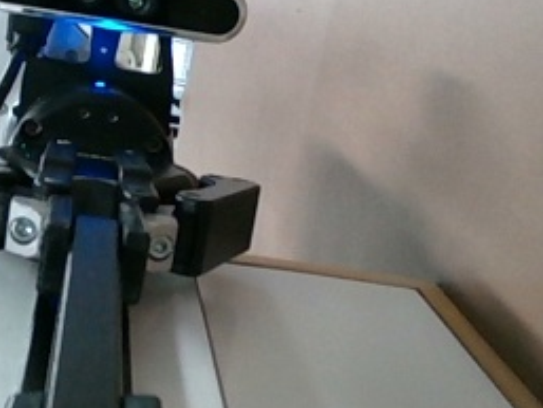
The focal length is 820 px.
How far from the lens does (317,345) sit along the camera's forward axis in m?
0.280

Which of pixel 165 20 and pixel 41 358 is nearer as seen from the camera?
pixel 41 358

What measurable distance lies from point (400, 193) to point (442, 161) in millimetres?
45

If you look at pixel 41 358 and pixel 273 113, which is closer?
pixel 41 358

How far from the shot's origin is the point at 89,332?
0.566 feet

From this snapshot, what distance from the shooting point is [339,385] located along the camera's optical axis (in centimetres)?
25.6

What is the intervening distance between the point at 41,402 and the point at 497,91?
0.244 m

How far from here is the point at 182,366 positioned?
21.9 centimetres

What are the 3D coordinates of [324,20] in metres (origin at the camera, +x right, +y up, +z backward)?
(0.037, 0.133, -0.593)

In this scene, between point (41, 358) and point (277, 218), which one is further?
point (277, 218)

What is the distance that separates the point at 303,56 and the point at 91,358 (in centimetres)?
50.2

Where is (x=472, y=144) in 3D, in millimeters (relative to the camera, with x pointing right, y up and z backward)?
(82, 25, -357)

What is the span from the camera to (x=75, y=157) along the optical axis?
0.268m

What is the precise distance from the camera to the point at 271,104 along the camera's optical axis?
2.371 ft

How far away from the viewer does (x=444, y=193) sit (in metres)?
0.376

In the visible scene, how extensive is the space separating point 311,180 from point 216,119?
1.408 ft

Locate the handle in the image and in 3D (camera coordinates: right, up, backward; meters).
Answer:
[85, 313], at (-0.041, -0.024, -0.180)

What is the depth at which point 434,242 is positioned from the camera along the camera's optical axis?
0.380m
